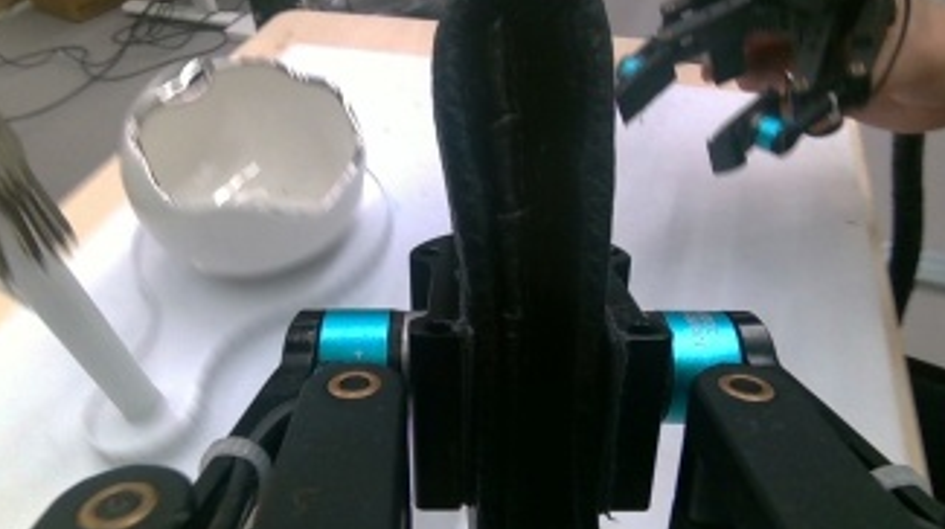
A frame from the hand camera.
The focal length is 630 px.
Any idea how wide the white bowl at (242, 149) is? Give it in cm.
Best guess: 12.4 centimetres.
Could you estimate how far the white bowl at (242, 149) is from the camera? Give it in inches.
It's roughly 16.1 inches from the lens.
